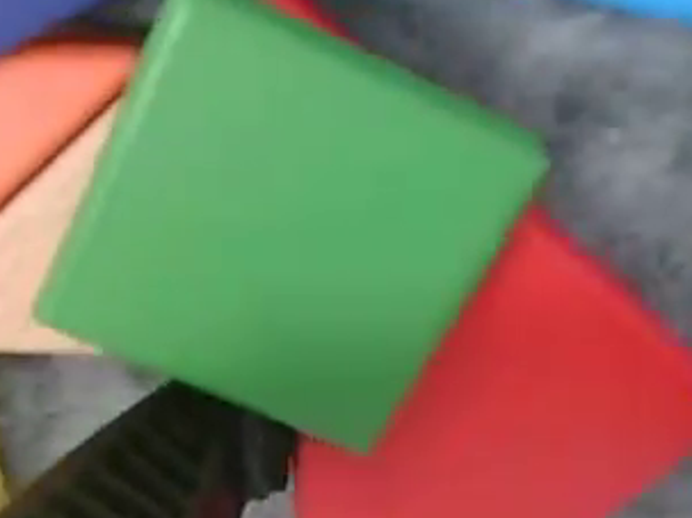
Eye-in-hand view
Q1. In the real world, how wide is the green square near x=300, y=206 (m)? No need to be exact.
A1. Looks like 0.03 m.

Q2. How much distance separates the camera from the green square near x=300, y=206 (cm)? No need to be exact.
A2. I'd estimate 9 cm.

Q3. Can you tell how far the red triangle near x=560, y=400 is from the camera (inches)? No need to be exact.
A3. I'd say 4 in.

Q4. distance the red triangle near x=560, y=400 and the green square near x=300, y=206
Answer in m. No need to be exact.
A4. Roughly 0.04 m in a straight line.

